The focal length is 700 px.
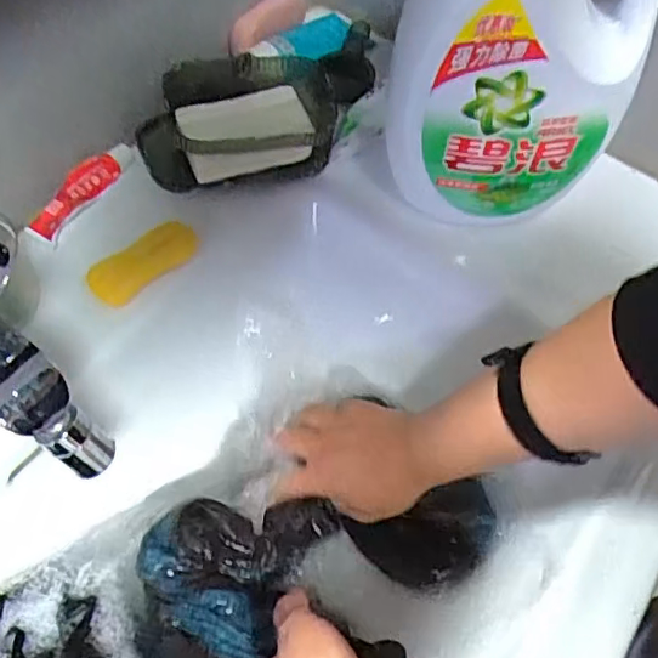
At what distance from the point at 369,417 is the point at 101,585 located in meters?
0.226

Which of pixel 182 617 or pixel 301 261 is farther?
pixel 301 261

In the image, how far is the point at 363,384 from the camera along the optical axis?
0.610 m

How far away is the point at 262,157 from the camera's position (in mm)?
549

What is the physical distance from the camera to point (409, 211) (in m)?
0.585

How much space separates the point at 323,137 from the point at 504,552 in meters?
0.340

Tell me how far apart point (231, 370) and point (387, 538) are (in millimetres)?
188

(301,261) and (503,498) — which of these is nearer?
(503,498)

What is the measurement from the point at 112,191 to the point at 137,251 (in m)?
0.066

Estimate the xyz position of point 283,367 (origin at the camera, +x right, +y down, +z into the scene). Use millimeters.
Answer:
(-40, 33, 606)

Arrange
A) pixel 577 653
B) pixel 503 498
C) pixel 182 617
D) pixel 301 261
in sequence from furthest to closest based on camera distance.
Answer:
pixel 301 261, pixel 503 498, pixel 182 617, pixel 577 653

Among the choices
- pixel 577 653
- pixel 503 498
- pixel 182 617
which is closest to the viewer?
pixel 577 653

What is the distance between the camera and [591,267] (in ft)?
1.873

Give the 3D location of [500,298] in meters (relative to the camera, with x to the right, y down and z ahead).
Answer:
(0.140, -0.025, 0.568)

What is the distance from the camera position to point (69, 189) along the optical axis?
54.7 centimetres

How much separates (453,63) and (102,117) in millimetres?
276

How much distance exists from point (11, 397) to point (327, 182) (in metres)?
0.331

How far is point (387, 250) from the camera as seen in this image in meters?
0.581

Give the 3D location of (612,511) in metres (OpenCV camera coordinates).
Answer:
(0.191, 0.123, 0.472)

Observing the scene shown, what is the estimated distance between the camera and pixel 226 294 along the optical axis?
1.893 feet

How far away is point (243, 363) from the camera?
0.598m

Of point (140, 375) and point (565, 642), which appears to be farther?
point (140, 375)

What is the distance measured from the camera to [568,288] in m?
0.566
